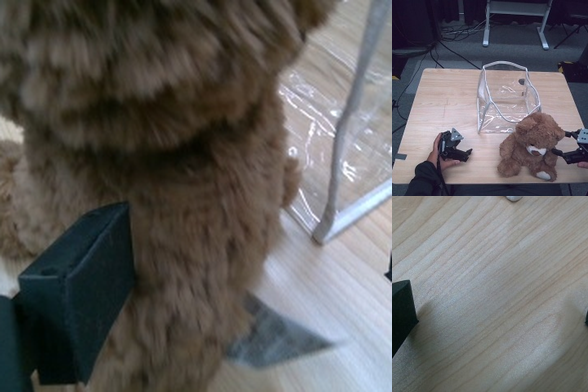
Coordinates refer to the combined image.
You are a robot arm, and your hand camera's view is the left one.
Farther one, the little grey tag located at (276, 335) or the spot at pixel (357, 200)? the spot at pixel (357, 200)
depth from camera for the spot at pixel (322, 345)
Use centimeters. 19.1 centimeters
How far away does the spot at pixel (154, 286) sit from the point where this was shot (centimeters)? 12.4 centimeters
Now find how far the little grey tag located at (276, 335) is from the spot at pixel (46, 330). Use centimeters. 15.9 centimeters
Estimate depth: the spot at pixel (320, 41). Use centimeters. 42.2 centimeters
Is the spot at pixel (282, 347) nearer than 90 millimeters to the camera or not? no
